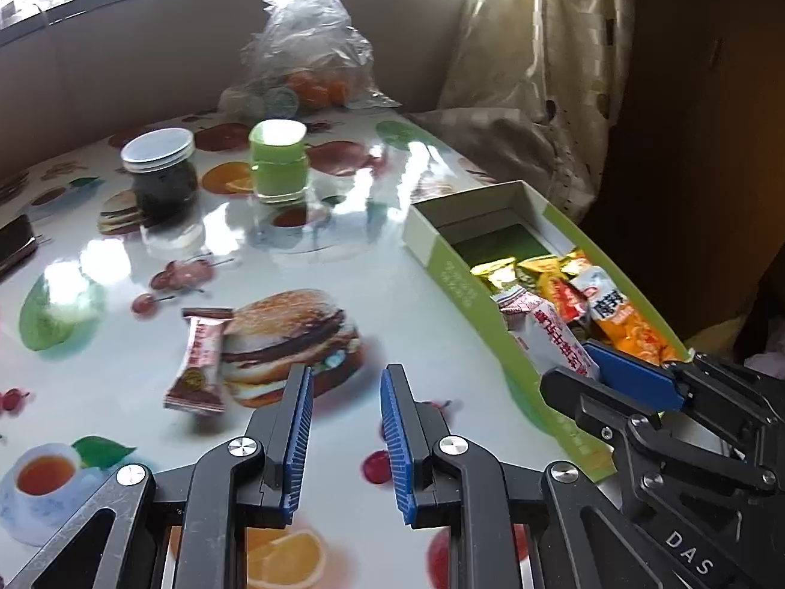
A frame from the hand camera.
<question>Right or left? Which way must the dark-filled jar at pixel (157, 161) be moved for it to appear horizontally centred in the photo?</question>
<answer>right</answer>
<question>Answer down or up: on screen, which way is the plastic bag at pixel (310, 61) from the green jar at pixel (280, 161)?</question>
<answer>up</answer>
<question>Relative to the plastic bag at pixel (310, 61), is the box at pixel (433, 232) on the left or the right in the image?</question>
<answer>right</answer>
<question>Is the green jar at pixel (280, 161) thinner than 0.03 meters in width? Reply YES or NO.</question>
<answer>NO</answer>
